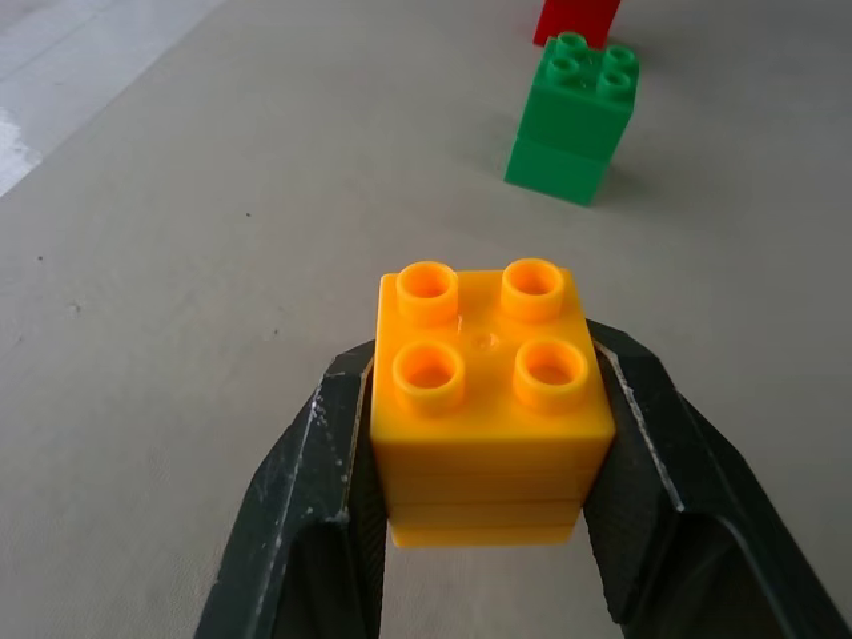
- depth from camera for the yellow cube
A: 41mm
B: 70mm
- B
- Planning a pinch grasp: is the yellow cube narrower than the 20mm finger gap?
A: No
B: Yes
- A
